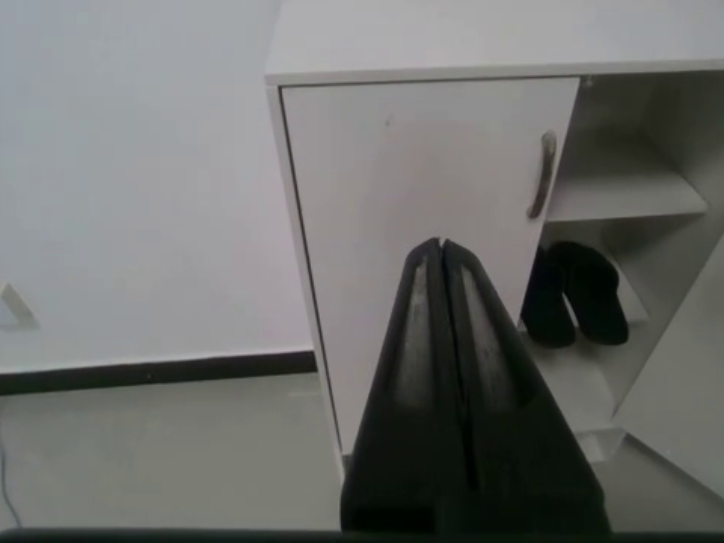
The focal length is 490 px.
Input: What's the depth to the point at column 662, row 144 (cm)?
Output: Around 69.4 centimetres
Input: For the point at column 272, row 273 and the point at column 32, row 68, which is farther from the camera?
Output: The point at column 272, row 273
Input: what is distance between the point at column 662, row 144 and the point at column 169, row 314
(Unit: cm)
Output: Around 92.2 centimetres
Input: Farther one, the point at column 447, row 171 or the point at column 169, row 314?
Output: The point at column 169, row 314
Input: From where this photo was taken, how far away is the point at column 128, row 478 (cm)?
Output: Around 101.0 centimetres
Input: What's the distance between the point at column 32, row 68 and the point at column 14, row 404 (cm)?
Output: Around 79.6 centimetres
